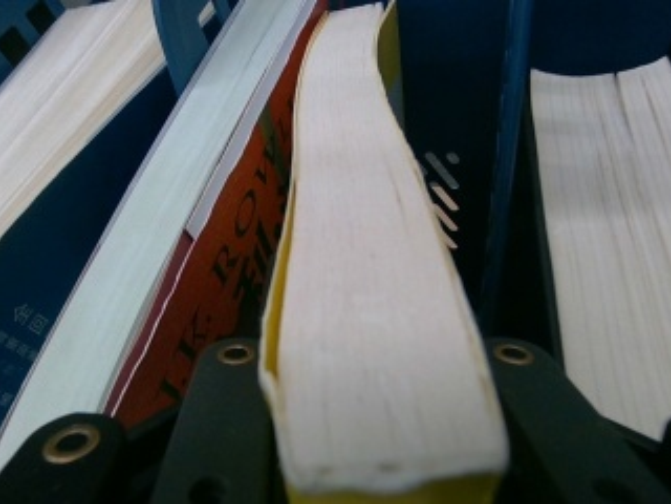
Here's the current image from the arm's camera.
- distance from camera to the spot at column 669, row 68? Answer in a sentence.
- In camera coordinates, the spot at column 669, row 68 has a depth of 13.5 cm.
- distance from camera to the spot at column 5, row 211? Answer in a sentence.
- In camera coordinates, the spot at column 5, row 211 has a depth of 10.5 cm.
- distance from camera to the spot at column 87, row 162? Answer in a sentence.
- In camera coordinates, the spot at column 87, row 162 has a depth of 11.7 cm.
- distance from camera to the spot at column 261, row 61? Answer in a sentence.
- In camera coordinates, the spot at column 261, row 61 has a depth of 11.4 cm.
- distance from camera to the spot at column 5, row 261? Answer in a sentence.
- In camera coordinates, the spot at column 5, row 261 has a depth of 10.3 cm.
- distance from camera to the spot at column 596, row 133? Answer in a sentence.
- In camera coordinates, the spot at column 596, row 133 has a depth of 12.8 cm.
